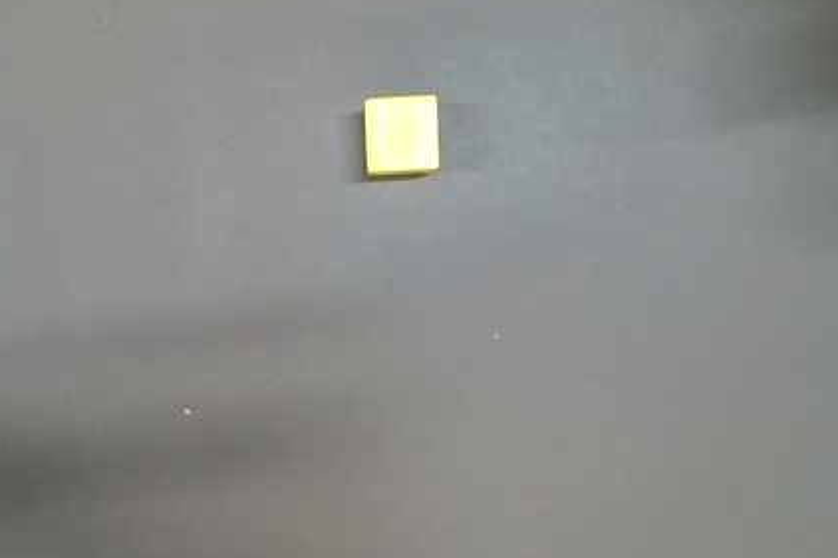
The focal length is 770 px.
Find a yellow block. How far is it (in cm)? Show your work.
Position in the image: (402, 126)
Edges: (400, 98), (404, 173)
Size in pixels = √((404 - 400)² + (173 - 98)²) = 75 px
Actual size ≈ 5.0 cm
Depth = focal length · actual size / size in pixels = 770 · 5.0 / 75 = 51.3 cm
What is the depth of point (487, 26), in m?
0.545
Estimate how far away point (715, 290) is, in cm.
56.4
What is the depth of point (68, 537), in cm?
61.2
